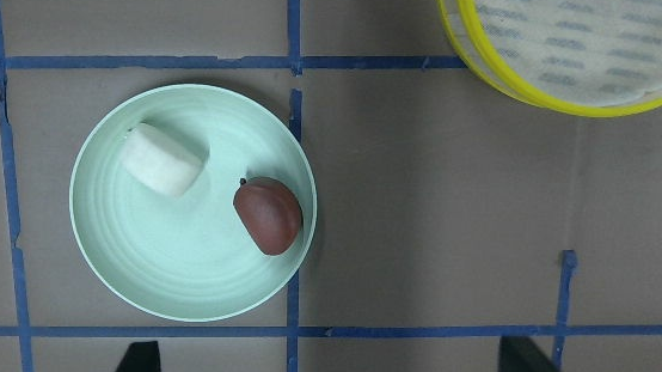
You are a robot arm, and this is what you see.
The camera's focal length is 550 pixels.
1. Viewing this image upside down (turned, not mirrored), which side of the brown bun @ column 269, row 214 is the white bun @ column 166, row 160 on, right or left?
right
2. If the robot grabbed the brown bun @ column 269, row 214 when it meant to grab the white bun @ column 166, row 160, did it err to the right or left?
right
